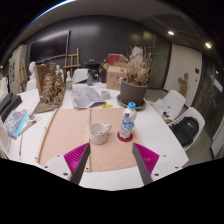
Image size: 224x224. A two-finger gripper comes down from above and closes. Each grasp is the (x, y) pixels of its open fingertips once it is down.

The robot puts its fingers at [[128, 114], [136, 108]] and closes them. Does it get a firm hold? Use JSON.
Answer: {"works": true}

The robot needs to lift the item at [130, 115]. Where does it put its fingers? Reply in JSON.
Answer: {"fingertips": [[123, 107], [137, 114]]}

